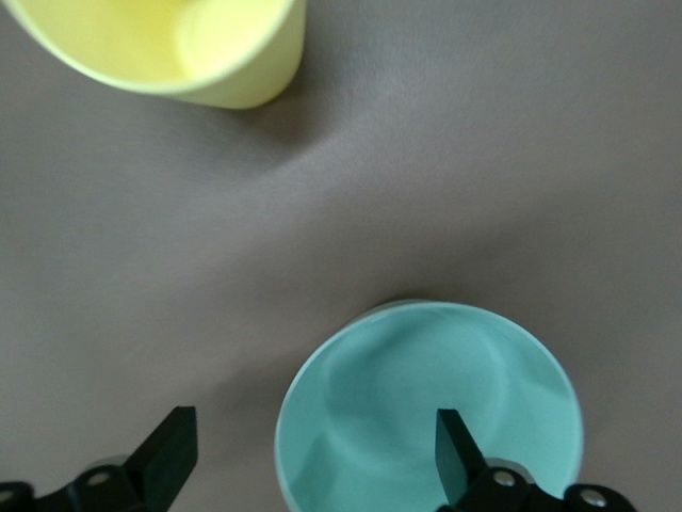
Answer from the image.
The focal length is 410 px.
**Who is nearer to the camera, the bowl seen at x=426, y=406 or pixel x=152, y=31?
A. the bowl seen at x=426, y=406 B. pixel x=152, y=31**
B. pixel x=152, y=31

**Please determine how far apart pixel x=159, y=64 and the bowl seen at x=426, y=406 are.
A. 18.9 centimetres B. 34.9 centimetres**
A. 18.9 centimetres

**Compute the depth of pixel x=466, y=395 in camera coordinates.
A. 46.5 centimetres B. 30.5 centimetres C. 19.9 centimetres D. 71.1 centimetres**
C. 19.9 centimetres

